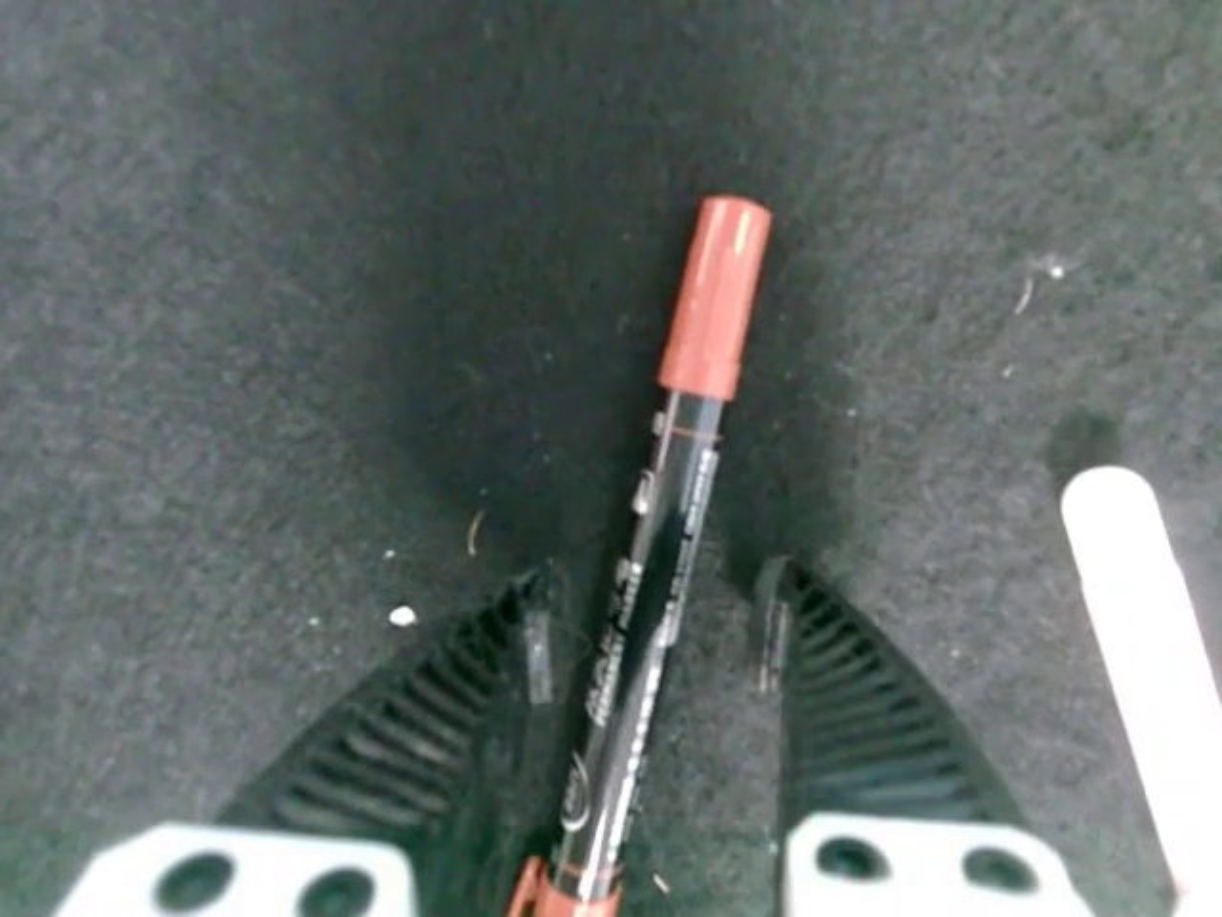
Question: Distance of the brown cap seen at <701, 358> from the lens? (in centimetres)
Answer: 12.8

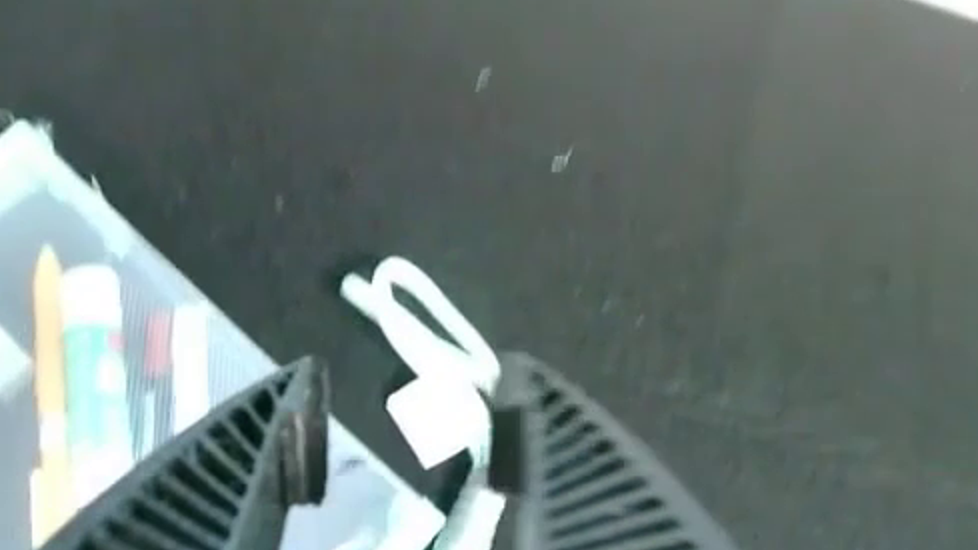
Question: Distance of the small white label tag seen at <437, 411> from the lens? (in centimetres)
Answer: 33.2

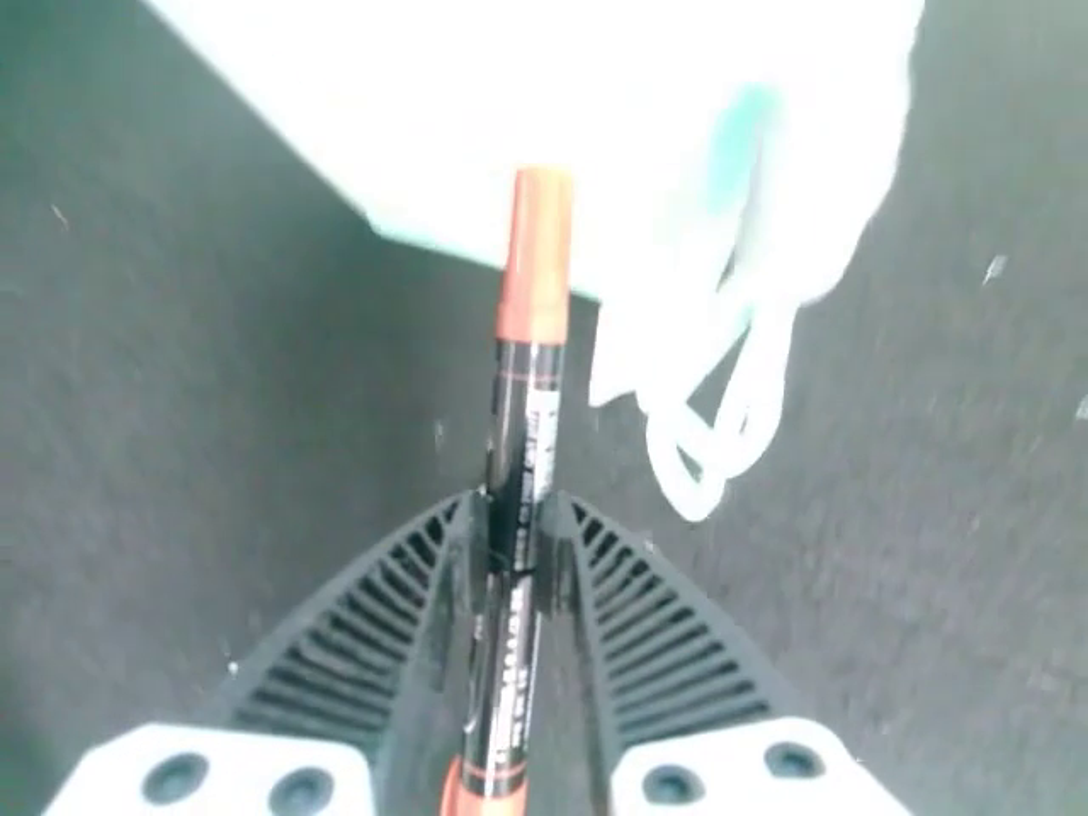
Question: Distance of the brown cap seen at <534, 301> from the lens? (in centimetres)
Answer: 14.0

